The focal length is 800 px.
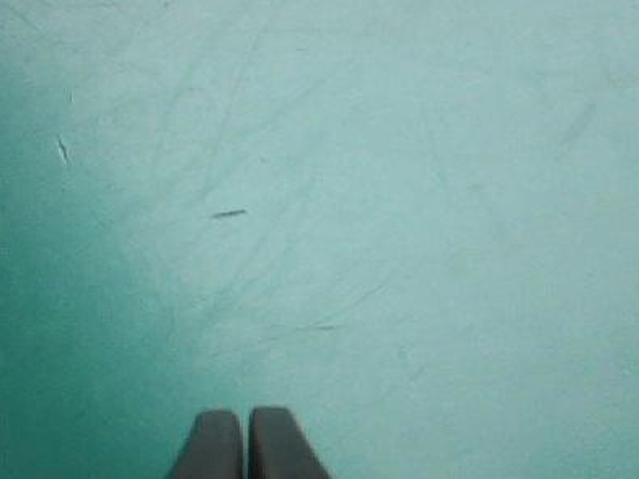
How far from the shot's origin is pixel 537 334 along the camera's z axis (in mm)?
206

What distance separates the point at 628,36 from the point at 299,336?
122mm

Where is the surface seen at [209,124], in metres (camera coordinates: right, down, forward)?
(-0.030, -0.031, 0.216)

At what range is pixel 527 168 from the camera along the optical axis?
0.720 feet

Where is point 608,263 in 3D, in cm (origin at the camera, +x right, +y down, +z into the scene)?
(7.3, 0.6, 21.4)

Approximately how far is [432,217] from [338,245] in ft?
0.084

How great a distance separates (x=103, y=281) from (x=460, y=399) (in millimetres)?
94

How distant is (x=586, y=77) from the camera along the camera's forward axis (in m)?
0.228

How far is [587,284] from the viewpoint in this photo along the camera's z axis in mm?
212

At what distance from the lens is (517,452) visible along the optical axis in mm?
199

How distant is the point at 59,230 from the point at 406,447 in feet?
0.339

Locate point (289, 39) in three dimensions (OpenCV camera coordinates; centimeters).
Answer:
(-0.8, -5.5, 22.5)

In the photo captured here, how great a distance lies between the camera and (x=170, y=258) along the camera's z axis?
20.6cm

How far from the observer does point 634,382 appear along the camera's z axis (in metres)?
0.206

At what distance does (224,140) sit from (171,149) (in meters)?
0.014

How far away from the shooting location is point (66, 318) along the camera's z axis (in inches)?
7.83

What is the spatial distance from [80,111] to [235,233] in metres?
0.054

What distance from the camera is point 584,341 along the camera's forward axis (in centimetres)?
20.7
